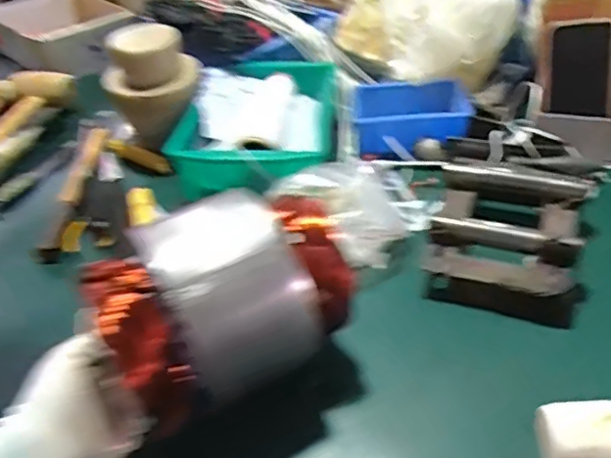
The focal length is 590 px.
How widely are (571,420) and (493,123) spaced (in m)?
0.403

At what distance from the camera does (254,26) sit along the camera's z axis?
816mm

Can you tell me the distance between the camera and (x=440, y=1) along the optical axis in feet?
2.493

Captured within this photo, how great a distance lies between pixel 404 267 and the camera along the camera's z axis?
59.1cm

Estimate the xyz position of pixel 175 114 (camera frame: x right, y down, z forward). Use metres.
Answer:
(-0.156, -0.138, 0.716)

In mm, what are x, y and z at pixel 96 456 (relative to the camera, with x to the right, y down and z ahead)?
(-144, 157, 409)

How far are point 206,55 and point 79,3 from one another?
407mm

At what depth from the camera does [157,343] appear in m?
0.402

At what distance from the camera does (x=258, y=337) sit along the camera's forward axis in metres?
0.433

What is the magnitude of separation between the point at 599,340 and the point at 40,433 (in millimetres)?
443

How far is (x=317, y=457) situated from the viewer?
443 mm

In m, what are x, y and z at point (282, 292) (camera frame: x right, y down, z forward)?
(-0.017, 0.047, 0.441)

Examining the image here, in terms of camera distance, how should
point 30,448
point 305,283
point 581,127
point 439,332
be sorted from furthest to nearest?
point 581,127 > point 439,332 > point 305,283 > point 30,448

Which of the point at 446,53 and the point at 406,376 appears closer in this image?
the point at 406,376

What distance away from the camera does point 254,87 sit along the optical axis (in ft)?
2.487

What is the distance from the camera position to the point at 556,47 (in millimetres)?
680

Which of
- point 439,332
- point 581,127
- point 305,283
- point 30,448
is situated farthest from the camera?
point 581,127

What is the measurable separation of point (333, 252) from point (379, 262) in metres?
0.165

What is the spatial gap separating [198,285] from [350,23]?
0.566m

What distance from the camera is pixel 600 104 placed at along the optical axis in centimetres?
68.9

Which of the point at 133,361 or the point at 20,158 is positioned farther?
the point at 20,158

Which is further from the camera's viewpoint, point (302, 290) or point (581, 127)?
point (581, 127)

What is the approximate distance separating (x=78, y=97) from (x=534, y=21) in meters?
0.604
